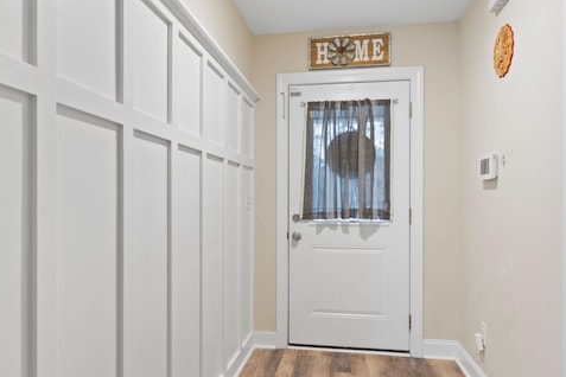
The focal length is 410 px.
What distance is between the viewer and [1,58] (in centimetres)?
81

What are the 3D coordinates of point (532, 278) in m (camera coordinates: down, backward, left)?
(0.40, -1.81, -1.09)

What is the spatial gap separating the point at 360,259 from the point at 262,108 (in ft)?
4.57

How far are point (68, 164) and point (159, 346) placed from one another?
2.71 ft

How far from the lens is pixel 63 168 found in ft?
3.26

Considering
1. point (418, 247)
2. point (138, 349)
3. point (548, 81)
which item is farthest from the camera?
point (418, 247)

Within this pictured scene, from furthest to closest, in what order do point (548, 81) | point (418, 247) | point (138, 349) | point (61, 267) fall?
point (418, 247) → point (548, 81) → point (138, 349) → point (61, 267)

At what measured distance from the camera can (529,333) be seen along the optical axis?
71.6 inches

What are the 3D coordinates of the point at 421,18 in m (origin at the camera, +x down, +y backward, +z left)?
(-1.20, -3.03, -0.98)

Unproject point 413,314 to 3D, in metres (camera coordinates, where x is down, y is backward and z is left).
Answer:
(0.94, -3.02, -0.97)

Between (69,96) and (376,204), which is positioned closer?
(69,96)

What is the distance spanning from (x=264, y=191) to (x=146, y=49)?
1878 millimetres

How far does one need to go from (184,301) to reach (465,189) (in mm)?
2072

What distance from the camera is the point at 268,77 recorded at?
10.8 feet

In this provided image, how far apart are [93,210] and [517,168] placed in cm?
187

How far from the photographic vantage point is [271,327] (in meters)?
3.17

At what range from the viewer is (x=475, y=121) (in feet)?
8.77

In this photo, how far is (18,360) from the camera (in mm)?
839

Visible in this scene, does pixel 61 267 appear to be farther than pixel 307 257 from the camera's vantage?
No

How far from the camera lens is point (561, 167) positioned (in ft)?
5.13

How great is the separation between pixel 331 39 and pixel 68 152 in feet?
8.53

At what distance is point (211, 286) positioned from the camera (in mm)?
2157

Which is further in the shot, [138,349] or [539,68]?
[539,68]
